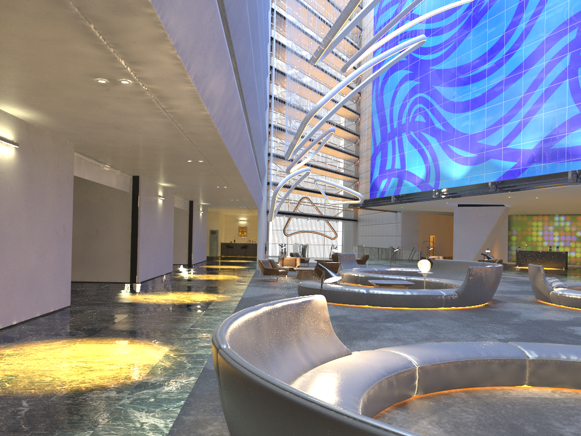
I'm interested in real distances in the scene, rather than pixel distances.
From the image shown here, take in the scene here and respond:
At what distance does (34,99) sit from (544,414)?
744 centimetres

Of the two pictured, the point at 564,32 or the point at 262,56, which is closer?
the point at 564,32

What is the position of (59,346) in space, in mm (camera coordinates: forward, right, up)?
(6883, -3165, -1524)

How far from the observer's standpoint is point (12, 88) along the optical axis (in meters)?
6.69

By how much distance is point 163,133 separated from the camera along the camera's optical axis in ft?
30.9

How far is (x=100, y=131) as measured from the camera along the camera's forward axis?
9.34 m

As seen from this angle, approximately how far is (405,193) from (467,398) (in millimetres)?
33206

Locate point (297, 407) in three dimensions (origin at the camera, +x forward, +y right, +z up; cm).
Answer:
(177, 2, -60)

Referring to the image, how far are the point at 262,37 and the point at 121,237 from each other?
14331 mm

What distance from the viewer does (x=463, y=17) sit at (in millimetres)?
31263

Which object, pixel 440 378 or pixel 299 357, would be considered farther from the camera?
pixel 440 378

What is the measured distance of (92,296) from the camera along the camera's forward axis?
12.5 m

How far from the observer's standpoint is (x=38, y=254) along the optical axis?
918 cm

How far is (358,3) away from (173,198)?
34.6 feet

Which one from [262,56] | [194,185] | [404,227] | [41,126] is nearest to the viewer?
[41,126]

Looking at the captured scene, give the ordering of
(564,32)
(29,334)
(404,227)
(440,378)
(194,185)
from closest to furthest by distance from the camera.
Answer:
(440,378)
(29,334)
(194,185)
(564,32)
(404,227)

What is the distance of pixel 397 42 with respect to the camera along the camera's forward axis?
38709 millimetres

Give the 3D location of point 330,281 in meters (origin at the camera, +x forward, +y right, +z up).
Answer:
(5.07, 0.40, -0.46)

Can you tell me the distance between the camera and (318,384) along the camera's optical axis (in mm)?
3866

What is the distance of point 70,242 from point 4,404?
21.4ft

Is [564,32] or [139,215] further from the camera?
[564,32]

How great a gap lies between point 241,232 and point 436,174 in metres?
17.7

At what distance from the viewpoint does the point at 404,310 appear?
11.2 m
